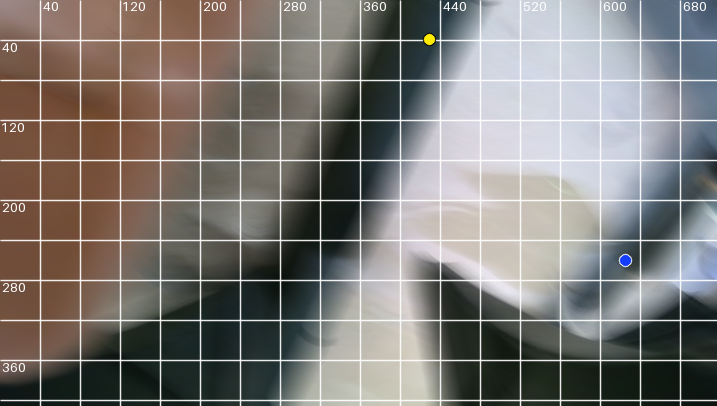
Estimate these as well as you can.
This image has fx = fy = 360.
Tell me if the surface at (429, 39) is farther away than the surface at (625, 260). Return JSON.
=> {"estimate": false}
